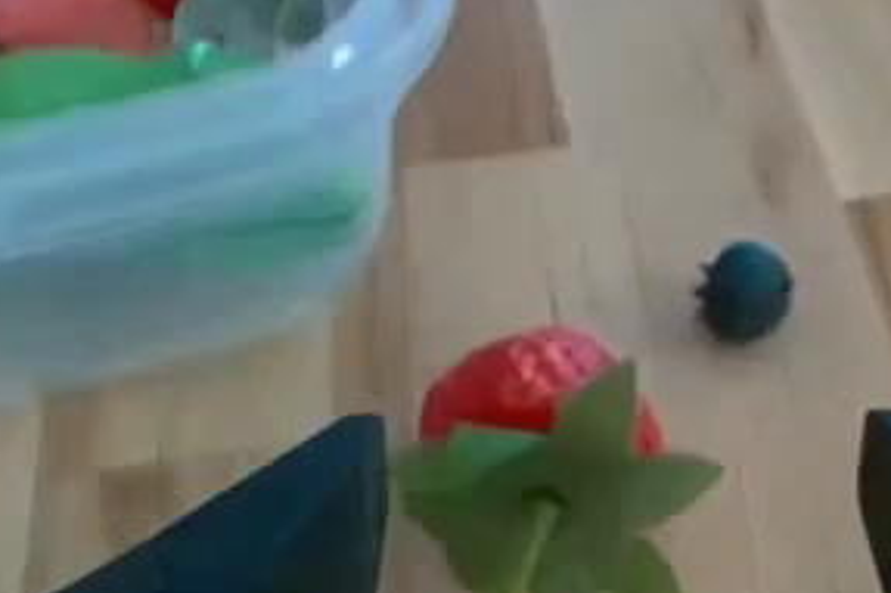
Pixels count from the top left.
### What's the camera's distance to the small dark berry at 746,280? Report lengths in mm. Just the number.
154

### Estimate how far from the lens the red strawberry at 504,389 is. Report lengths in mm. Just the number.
123

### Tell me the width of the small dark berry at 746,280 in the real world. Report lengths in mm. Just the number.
15

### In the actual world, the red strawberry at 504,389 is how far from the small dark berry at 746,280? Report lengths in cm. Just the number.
4.9

